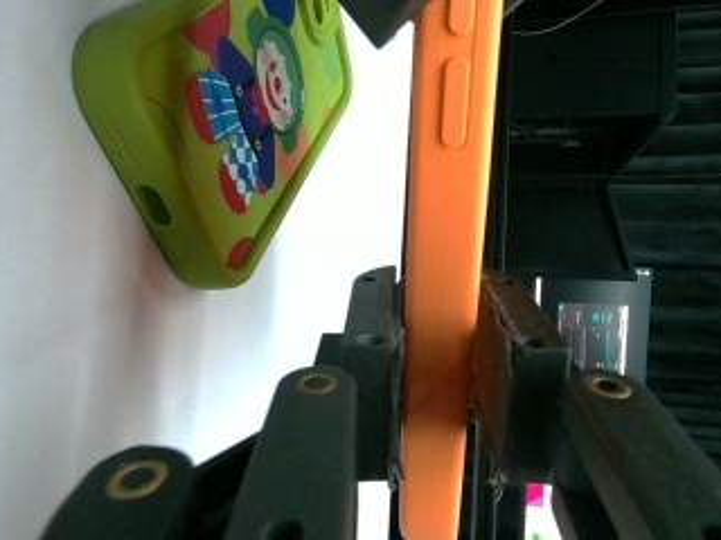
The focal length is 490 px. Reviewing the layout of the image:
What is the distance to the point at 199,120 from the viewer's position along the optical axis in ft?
0.422

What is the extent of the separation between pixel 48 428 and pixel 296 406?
71 millimetres

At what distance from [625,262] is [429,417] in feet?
5.367

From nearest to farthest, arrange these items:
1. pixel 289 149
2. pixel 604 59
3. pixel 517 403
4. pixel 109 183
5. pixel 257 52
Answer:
pixel 517 403
pixel 109 183
pixel 257 52
pixel 289 149
pixel 604 59

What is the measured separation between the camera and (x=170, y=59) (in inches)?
4.58

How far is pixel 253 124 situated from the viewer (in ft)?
0.512

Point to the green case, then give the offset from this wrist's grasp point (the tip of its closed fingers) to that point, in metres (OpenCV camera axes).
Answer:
(212, 136), offset (-0.054, -0.043, 0.023)

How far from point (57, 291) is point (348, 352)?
6.8cm

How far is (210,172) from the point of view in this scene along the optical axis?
0.441 ft

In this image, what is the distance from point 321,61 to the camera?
209mm

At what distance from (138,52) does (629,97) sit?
1.365 metres

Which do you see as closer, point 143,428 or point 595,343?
point 143,428

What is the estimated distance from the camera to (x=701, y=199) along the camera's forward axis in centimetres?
187.3

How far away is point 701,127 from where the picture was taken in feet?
6.095

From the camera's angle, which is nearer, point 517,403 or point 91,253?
point 517,403

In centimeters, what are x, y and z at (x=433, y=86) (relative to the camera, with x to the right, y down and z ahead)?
(1.1, -2.8, 7.5)

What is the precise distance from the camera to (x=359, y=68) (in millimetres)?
303

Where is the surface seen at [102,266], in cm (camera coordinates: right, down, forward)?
(-5.9, -0.1, 11.5)
